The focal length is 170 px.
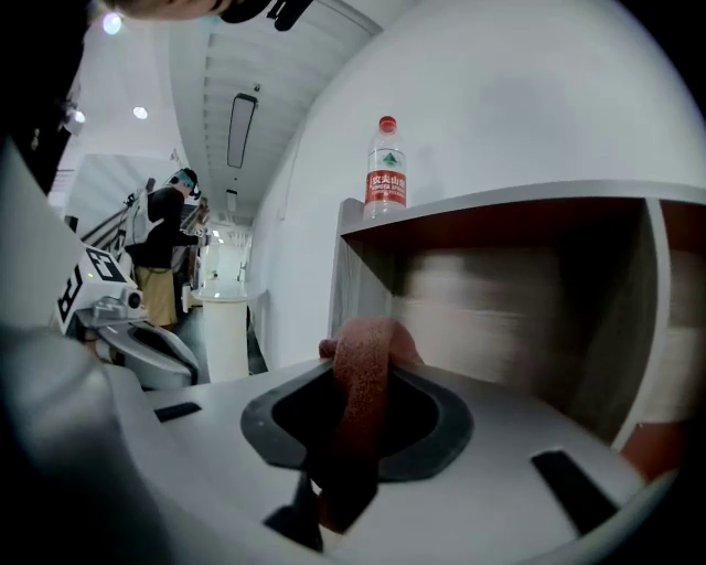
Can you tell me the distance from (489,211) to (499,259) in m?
0.119

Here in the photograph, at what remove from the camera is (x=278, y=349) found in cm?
100.1

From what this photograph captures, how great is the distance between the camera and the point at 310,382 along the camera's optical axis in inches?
3.06

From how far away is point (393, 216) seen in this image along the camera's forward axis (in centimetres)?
16.5

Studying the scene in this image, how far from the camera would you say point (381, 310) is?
30.0 centimetres

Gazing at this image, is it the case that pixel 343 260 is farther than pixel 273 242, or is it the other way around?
pixel 273 242

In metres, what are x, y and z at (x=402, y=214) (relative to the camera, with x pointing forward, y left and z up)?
(0.157, -0.046, 0.063)

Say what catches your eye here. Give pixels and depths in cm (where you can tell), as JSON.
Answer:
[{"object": "cloth", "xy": [361, 401], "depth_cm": 8.5}, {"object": "person", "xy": [167, 257]}]

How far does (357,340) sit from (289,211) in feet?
3.639

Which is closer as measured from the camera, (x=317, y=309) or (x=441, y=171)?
(x=441, y=171)

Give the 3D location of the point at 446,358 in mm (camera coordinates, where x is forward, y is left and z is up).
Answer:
(223, -139, -122)

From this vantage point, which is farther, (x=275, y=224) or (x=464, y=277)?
(x=275, y=224)

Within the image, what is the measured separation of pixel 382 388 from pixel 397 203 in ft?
0.725

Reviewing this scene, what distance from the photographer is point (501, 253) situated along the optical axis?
0.586 feet

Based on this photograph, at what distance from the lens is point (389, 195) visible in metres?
0.218

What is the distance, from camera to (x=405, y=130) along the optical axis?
306mm

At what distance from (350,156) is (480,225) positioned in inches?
20.45

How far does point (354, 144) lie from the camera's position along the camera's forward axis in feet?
1.540
